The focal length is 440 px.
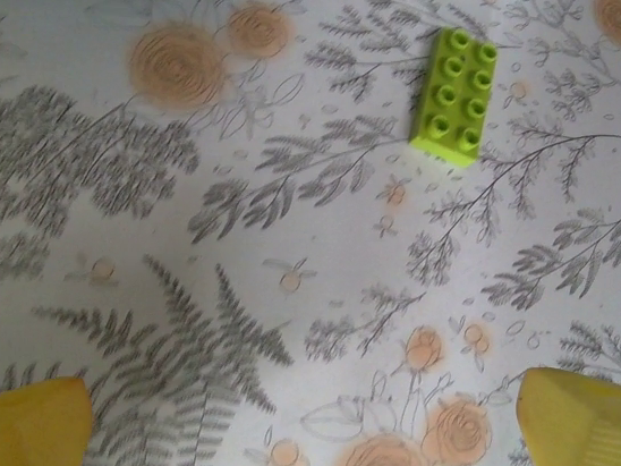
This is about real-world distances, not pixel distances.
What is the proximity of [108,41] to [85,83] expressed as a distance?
22 mm

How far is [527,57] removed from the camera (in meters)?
0.242

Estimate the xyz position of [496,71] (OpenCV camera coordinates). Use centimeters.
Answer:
(9.8, -8.5, 23.4)

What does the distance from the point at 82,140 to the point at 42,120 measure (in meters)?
0.017

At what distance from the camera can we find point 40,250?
0.526ft

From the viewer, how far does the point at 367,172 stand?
0.203m

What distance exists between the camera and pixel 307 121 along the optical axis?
0.200m

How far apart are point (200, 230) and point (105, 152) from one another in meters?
0.049

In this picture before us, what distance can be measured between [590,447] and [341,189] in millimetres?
141

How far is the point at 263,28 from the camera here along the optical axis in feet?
0.665

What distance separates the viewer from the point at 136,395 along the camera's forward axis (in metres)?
0.160

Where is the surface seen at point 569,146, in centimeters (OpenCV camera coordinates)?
(13.7, -4.6, 23.7)

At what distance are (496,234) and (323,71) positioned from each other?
0.371 ft

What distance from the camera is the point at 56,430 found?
8.0 centimetres

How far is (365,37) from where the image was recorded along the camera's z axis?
8.53 inches

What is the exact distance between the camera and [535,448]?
9.0 centimetres

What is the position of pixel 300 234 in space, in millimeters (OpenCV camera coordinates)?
(-4, 0, 189)

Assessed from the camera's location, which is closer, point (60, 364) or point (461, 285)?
point (60, 364)

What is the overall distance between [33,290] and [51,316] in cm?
1.2

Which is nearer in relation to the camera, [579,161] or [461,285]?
[461,285]

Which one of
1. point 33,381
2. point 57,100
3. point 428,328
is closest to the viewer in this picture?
point 33,381

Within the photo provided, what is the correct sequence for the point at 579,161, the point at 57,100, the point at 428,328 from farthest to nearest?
the point at 579,161
the point at 428,328
the point at 57,100

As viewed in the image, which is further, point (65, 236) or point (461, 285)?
point (461, 285)
